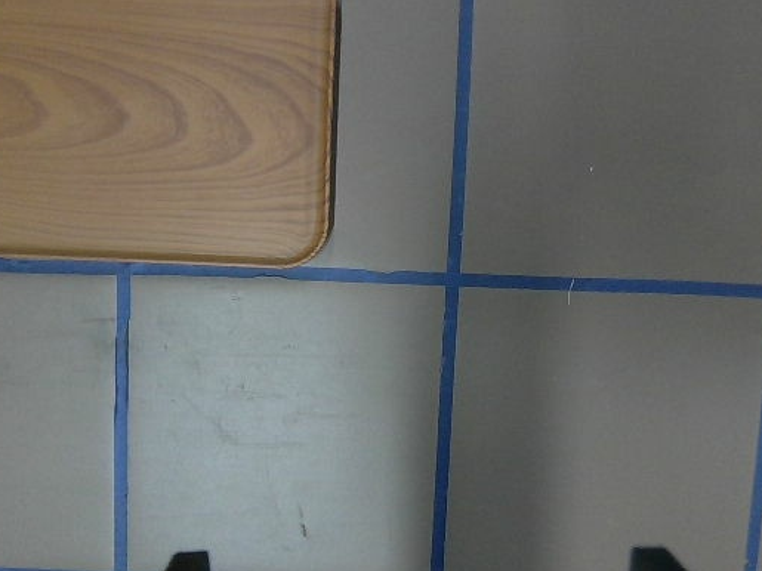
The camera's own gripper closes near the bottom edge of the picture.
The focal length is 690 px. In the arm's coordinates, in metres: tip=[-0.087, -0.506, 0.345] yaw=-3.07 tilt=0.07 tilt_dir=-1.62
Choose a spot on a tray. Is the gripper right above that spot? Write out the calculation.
Tray: pixel (99, 110)
Going straight down, the gripper lands at: (379, 374)
Gap right in the image ≈ -0.195 m
Gap up in the image ≈ 0.195 m
Image right, in the arm's axes = (cos(yaw), sin(yaw)) = (cos(-3.07), sin(-3.07)) = (-0.997, -0.072)
Image up, in the arm's axes = (-sin(yaw), cos(yaw)) = (0.072, -0.997)
Move = gap right · image right + gap up · image up = -0.195 · (-0.997, -0.072) + 0.195 · (0.072, -0.997) = (0.208, -0.180) m
Goal = tip + move = (-0.087, -0.506) + (0.208, -0.180) = (0.121, -0.686) m
Distance to move = √(0.208² + (-0.180)²) = 0.275 m
Lined up (within 0.02 m)? 0.275 ≥ 0.02, so no
